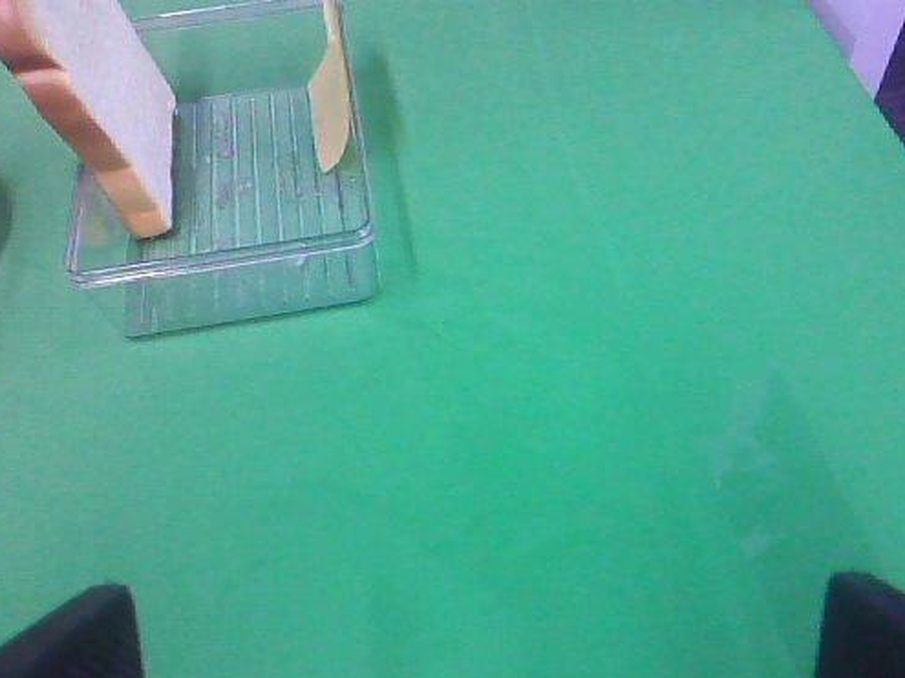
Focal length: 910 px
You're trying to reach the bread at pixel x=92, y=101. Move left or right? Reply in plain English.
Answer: For alignment with the bread at pixel x=92, y=101, the direction of travel is left.
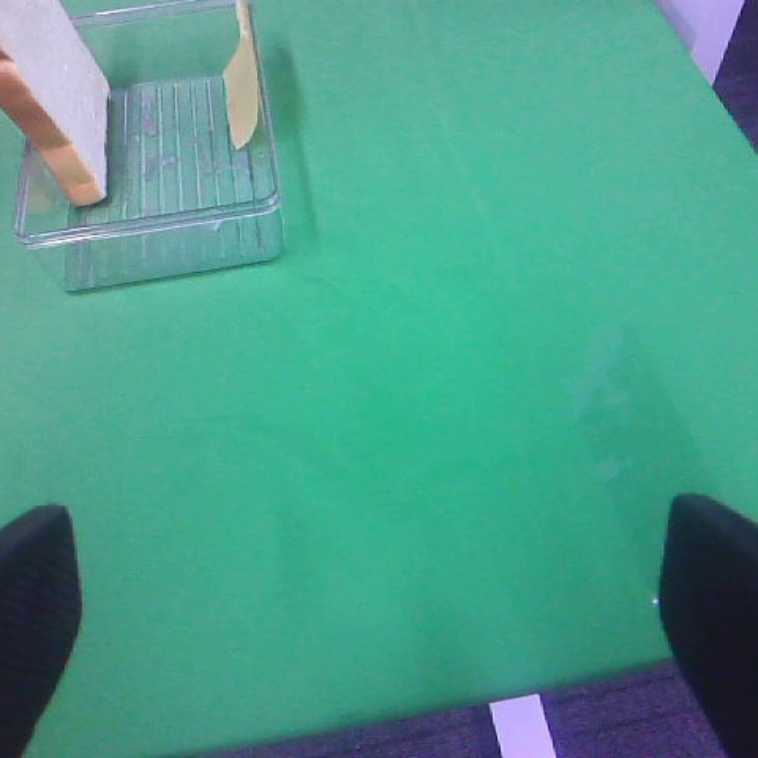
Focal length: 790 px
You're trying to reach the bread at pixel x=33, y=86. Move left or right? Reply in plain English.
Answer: For alignment with the bread at pixel x=33, y=86, the direction of travel is left.
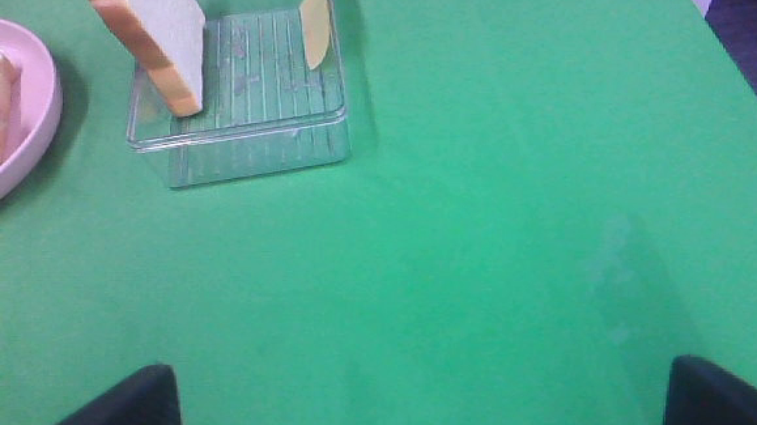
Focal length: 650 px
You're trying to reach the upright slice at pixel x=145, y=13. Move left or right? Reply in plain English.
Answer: For alignment with the upright slice at pixel x=145, y=13, the direction of travel is left.
